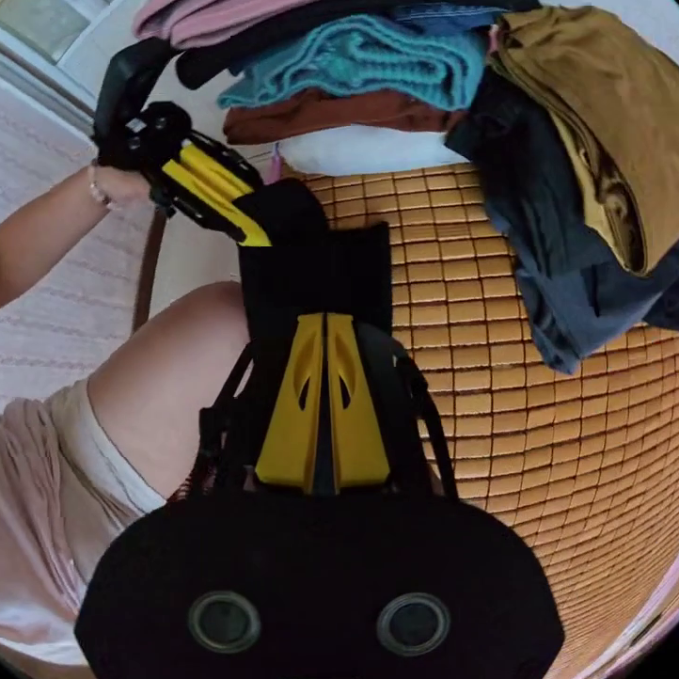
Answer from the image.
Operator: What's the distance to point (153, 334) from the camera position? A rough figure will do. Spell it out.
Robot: thirty-two centimetres
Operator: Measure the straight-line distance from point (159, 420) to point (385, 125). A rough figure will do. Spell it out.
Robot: forty-nine centimetres
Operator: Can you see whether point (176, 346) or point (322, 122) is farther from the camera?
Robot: point (176, 346)
